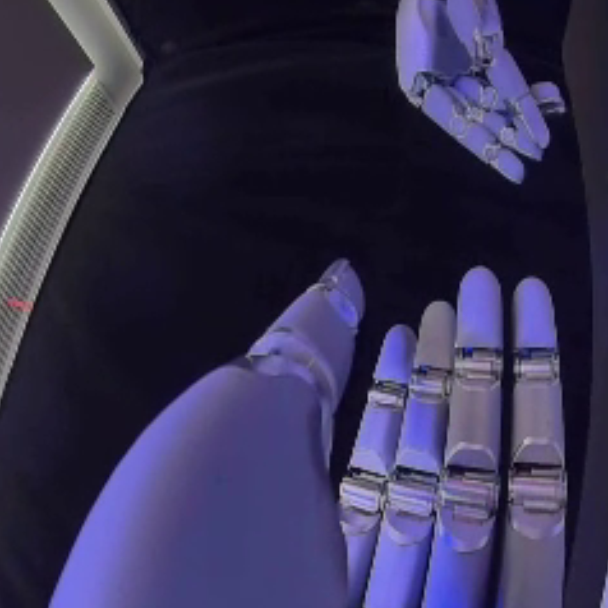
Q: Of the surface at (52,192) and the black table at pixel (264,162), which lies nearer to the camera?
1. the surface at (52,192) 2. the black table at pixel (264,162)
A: 2.
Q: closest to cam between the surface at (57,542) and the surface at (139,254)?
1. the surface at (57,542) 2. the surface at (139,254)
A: 1.
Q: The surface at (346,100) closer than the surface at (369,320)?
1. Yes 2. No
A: 2.
